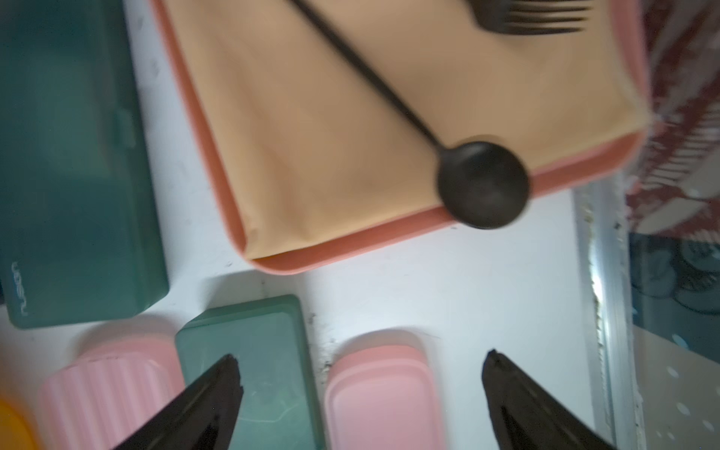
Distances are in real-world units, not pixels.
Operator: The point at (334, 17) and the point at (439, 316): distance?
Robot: It's about 7.5 inches.
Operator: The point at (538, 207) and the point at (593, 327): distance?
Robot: It's about 3.8 inches.
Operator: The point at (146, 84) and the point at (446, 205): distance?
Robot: It's about 7.8 inches.
